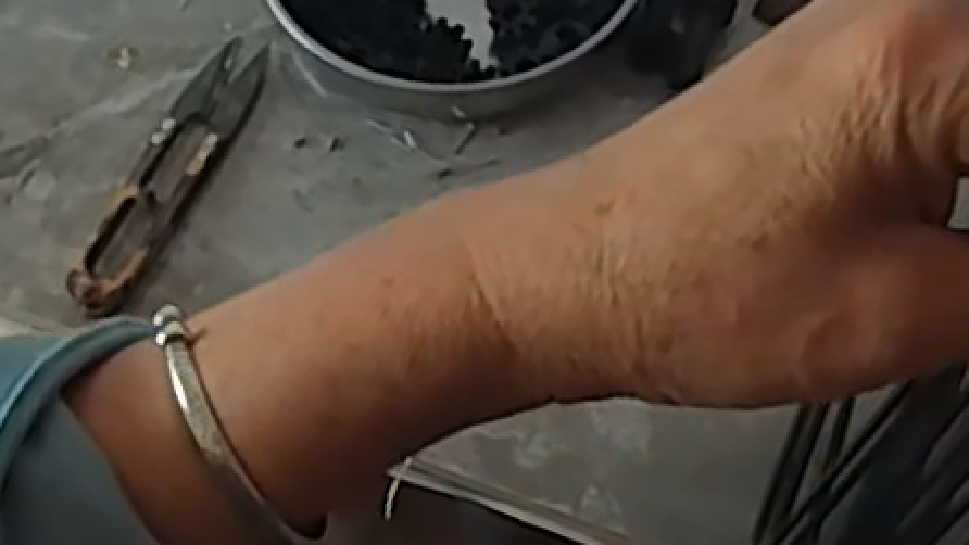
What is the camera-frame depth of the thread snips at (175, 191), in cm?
45.1
